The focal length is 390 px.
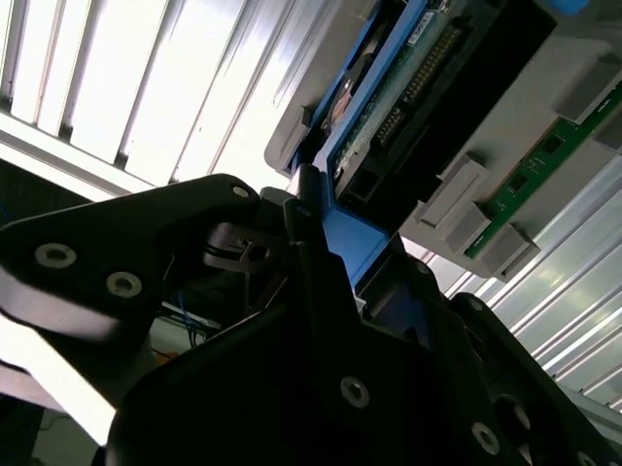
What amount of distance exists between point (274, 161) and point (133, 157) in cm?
10.2

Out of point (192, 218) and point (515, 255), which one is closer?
point (192, 218)

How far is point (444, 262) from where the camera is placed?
1.019 feet

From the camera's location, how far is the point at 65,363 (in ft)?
0.21

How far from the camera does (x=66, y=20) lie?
9.00 inches

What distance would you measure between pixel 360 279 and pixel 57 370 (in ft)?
0.29

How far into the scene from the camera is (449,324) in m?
0.09

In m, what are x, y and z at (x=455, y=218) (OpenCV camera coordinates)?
(0.105, -0.009, 0.276)

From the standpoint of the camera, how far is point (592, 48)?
22.1 centimetres

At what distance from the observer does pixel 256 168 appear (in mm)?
275

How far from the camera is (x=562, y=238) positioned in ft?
0.98

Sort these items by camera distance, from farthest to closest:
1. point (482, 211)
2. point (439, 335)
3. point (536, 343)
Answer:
point (536, 343) → point (482, 211) → point (439, 335)

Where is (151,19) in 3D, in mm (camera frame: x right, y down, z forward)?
(-95, -127, 228)

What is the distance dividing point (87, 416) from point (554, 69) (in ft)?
0.91

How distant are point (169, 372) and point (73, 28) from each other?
0.25 m

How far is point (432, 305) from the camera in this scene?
10.0 cm

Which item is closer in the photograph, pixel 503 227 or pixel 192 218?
pixel 192 218

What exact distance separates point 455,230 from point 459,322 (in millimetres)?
197

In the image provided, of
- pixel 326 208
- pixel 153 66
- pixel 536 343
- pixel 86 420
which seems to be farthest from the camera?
pixel 536 343

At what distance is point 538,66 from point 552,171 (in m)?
0.06

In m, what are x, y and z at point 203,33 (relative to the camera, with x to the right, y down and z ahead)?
(-0.064, -0.120, 0.231)

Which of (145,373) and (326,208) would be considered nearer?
(145,373)

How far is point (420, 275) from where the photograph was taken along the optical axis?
11.5 centimetres
